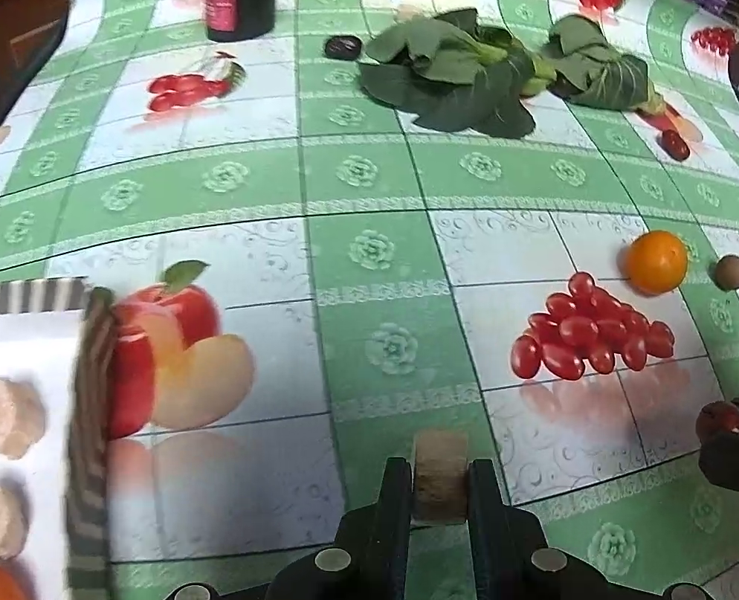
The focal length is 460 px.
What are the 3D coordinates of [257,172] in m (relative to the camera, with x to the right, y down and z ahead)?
(-0.059, -0.066, 0.227)

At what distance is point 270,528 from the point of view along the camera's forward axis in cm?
14.0

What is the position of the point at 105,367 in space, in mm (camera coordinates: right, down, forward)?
(-102, 22, 153)

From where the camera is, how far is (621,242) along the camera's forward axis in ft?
0.750

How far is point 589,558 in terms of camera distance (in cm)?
13.8

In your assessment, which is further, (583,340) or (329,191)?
(329,191)

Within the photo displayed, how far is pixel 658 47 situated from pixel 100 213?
1.890 ft

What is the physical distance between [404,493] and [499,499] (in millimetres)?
22

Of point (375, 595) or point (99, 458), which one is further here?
point (99, 458)

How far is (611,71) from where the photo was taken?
0.288 m

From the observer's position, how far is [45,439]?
142 mm

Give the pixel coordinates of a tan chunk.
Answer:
(440, 484)

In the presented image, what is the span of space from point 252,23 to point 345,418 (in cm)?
30.8

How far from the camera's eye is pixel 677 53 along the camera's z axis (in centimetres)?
41.3

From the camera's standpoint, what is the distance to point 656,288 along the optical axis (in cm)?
19.6

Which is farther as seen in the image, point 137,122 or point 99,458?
point 137,122

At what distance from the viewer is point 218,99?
0.264 meters

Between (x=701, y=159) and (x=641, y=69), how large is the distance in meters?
0.096
